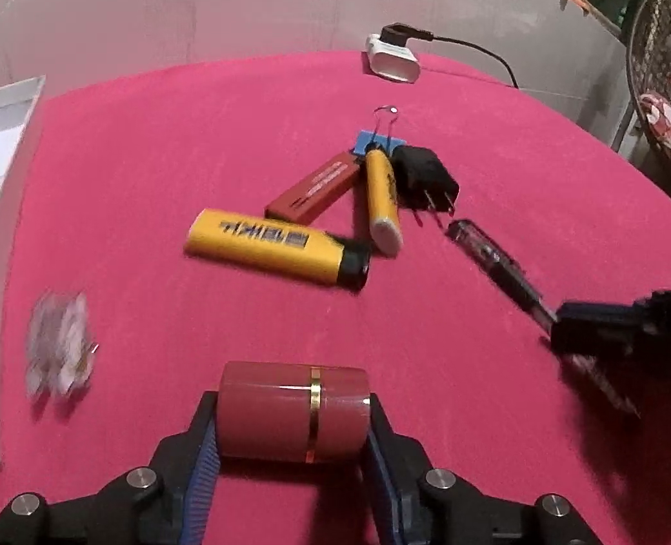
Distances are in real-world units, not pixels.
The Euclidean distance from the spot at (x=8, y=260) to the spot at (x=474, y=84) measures 546 millimeters.
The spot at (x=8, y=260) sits 139 millimeters from the camera.
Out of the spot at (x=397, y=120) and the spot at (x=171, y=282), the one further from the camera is the spot at (x=397, y=120).
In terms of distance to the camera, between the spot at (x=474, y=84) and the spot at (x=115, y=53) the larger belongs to the spot at (x=474, y=84).
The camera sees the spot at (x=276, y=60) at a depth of 403 millimeters.
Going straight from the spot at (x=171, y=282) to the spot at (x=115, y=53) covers 310 millimeters.
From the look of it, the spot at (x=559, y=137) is 401 millimeters from the camera.
